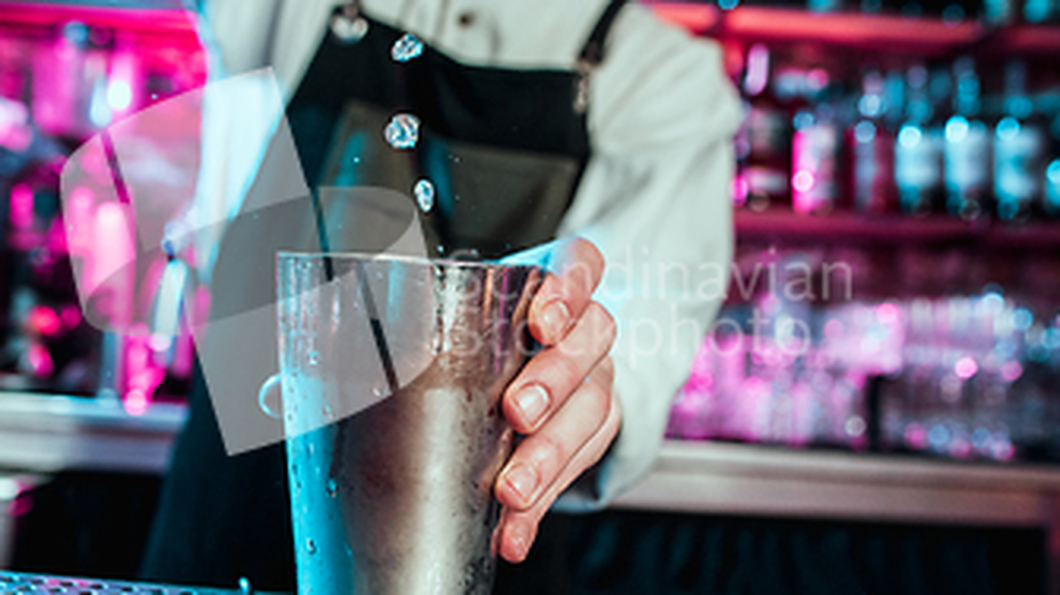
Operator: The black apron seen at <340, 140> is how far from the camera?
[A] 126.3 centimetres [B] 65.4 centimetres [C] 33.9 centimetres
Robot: A
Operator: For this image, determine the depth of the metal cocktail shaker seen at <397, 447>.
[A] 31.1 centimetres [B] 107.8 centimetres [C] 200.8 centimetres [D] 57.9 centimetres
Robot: D
